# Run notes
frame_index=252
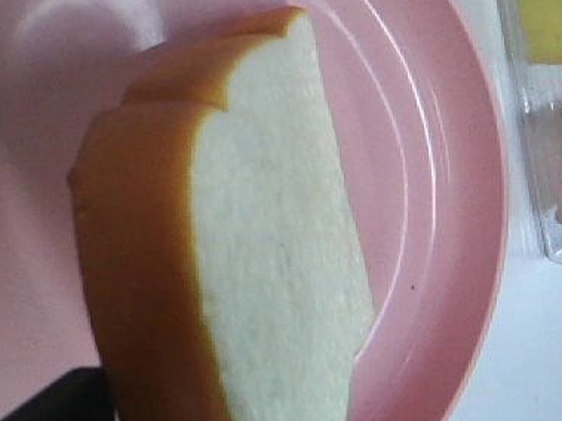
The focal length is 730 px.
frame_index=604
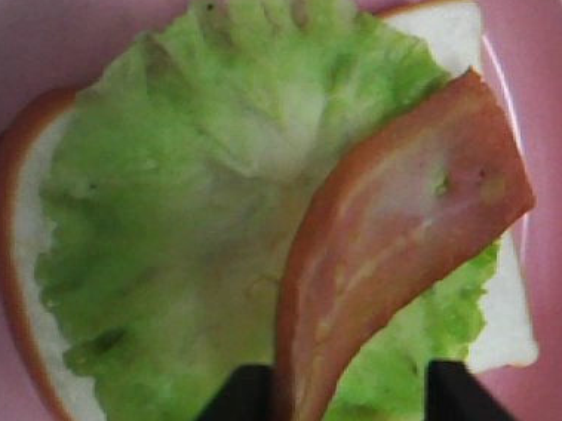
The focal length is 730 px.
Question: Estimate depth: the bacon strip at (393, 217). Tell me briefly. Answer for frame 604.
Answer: Estimated at 17 cm.

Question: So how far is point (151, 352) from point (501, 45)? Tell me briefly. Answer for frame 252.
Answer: roughly 25 cm

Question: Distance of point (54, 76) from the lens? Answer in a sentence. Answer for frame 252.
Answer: Its depth is about 20 cm.

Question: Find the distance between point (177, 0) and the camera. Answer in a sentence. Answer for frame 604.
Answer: Point (177, 0) sits about 18 cm away.

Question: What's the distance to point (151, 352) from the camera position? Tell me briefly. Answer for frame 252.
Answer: 10 cm.

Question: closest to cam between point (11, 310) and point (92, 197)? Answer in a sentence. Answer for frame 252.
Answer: It's point (92, 197).

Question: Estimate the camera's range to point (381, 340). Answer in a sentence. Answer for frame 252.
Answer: Point (381, 340) sits about 27 cm away.

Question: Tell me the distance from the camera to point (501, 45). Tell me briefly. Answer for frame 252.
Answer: Estimated at 30 cm.

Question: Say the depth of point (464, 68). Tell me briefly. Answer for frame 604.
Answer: Roughly 19 cm from the viewpoint.

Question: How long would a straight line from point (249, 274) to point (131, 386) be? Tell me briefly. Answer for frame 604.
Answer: Somewhere around 3 cm.

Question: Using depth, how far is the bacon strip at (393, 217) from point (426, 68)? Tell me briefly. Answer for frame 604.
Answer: Looks like 4 cm.

